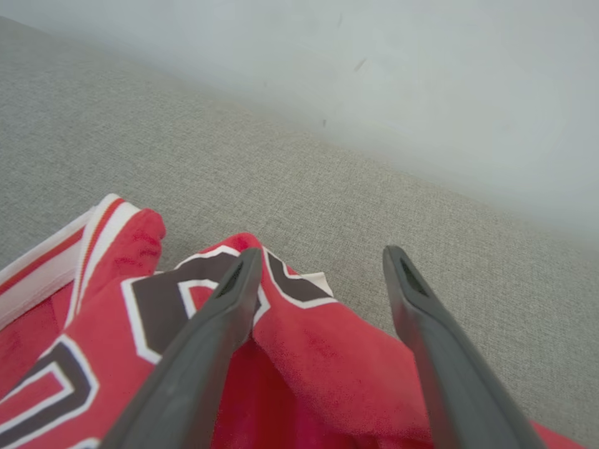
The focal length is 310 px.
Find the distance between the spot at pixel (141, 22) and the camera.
0.436 m.
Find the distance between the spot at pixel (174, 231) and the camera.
0.186 m.
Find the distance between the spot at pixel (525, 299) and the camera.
0.174 m.
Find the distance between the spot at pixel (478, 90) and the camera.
0.318 m.
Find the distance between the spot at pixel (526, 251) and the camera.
0.199 m.
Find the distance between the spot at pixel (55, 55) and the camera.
0.301 m.
